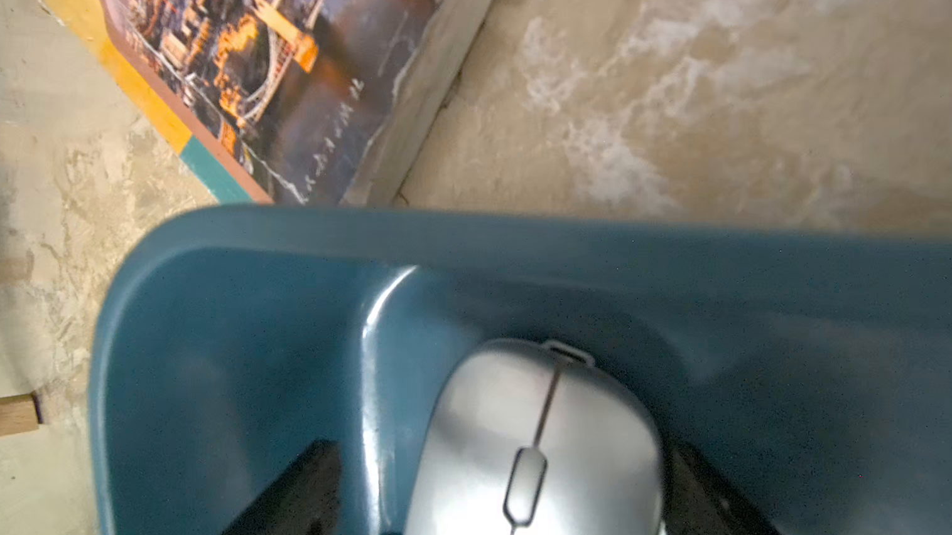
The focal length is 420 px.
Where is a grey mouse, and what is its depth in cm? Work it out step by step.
Pixel: (534, 513)
Opposite edges: (417, 474), (662, 474)
Apparent span = 662 - 417 = 245 px
Real span ~ 5.7 cm
Depth = focal length * real span / apparent span = 420 * 5.7 / 245 = 9.8 cm
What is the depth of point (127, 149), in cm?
19.1
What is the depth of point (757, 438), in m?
0.093
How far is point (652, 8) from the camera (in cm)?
9.5
